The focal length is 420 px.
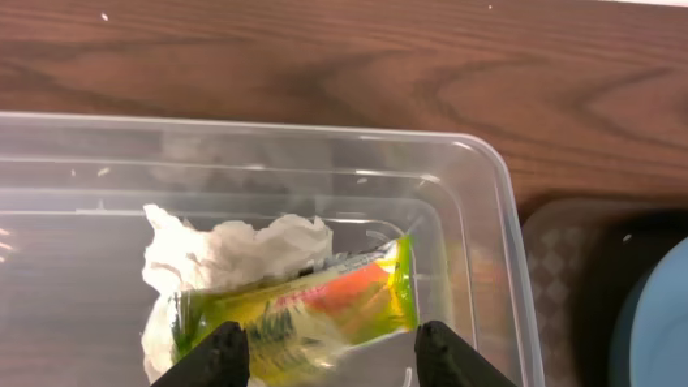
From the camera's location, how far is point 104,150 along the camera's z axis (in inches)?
9.72

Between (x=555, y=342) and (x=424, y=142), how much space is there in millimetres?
162

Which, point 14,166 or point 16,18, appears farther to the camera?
point 16,18

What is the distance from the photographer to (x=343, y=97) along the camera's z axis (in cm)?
30.1

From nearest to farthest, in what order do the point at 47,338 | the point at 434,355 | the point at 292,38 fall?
the point at 434,355 < the point at 47,338 < the point at 292,38

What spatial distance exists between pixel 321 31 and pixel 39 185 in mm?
216

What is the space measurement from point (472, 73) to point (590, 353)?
204 mm

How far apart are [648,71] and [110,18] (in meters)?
0.416

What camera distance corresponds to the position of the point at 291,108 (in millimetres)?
293

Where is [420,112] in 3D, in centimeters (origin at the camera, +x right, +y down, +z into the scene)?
(5.4, -5.7, 30.4)

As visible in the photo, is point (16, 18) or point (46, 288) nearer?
point (46, 288)

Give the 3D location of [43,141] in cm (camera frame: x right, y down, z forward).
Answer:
(-17.9, -3.1, 24.4)

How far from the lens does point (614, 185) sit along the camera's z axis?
300mm

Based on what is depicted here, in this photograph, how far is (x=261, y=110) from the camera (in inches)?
11.40

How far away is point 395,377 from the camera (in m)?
0.234

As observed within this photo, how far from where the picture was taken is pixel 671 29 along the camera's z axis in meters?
0.361

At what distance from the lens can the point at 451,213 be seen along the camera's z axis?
273 millimetres

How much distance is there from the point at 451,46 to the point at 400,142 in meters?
0.182

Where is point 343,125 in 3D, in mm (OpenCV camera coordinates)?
(-1, -47, 293)

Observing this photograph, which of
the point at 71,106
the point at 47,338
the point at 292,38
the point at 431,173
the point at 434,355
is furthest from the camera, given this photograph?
the point at 292,38

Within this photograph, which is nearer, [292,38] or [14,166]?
[14,166]

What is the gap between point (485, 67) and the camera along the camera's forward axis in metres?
0.325

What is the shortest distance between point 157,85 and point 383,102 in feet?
0.519
